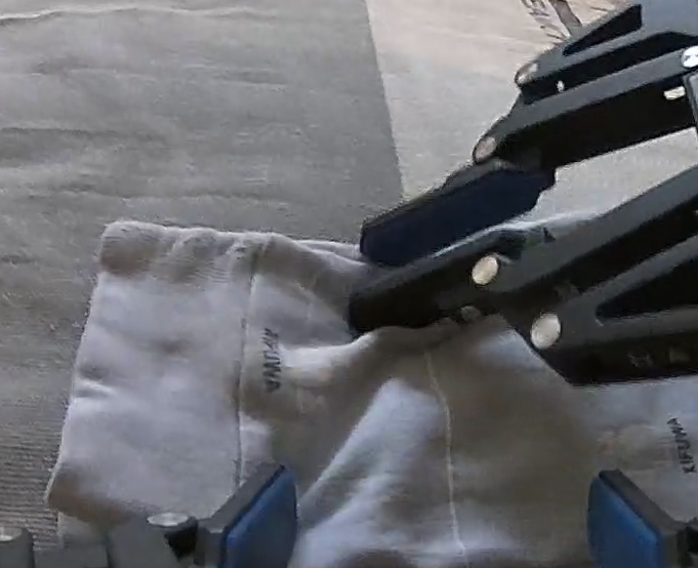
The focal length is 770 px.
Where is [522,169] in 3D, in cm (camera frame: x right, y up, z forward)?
(4.5, 3.0, 19.6)

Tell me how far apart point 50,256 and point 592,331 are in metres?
0.15

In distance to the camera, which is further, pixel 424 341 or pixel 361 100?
pixel 361 100

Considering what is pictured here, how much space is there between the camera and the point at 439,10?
373mm

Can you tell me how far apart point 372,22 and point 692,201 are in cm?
23.6

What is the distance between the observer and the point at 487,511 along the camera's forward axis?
6.45 inches

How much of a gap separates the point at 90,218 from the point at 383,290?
0.10m

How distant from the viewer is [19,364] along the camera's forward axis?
184 mm

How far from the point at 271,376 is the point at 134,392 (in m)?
0.03

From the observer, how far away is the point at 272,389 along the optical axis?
0.17m

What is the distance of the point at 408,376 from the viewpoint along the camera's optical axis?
18.8 centimetres

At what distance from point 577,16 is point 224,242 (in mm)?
304

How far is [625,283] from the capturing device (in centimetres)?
14.6

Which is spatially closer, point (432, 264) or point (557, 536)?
point (557, 536)

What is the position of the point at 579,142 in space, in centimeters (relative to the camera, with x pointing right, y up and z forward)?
(6.0, 3.8, 19.3)

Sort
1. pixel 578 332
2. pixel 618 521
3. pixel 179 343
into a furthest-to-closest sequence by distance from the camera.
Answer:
pixel 179 343 → pixel 578 332 → pixel 618 521

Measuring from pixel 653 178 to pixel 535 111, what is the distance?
4.40 inches

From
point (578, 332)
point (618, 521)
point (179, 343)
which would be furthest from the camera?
point (179, 343)

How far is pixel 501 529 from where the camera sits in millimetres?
161

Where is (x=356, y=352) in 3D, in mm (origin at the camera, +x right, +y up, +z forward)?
(2, -17, 188)

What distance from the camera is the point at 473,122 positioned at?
11.52 inches

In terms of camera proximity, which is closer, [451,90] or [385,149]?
[385,149]

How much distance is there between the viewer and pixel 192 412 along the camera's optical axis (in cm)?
16.3
